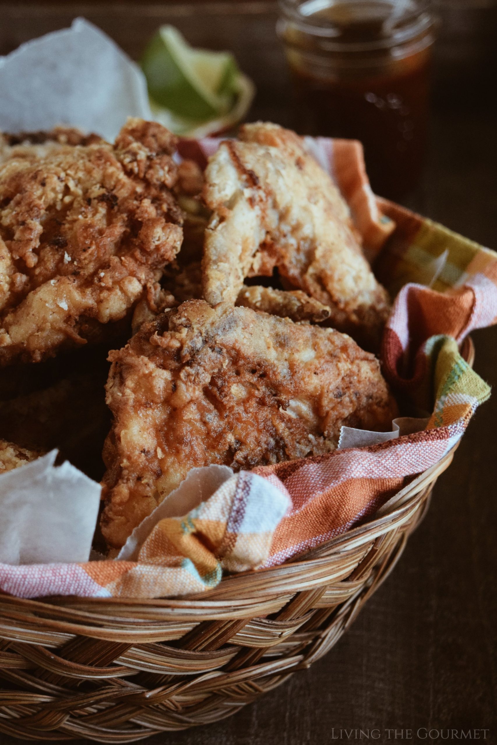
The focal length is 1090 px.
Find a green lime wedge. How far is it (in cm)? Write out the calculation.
Position in the image: (213, 122)
Edges: (164, 126), (251, 101)
Size in pixels = √((251 − 164)² + (126 − 101)²) = 91 px
Actual size ≈ 4.2 cm
Distance from the camera = focal length × actual size ÷ size in pixels = 1090 × 4.2 ÷ 91 = 50.3 cm
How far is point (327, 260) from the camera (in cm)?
32.1
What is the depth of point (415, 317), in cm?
33.5
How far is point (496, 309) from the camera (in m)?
0.329
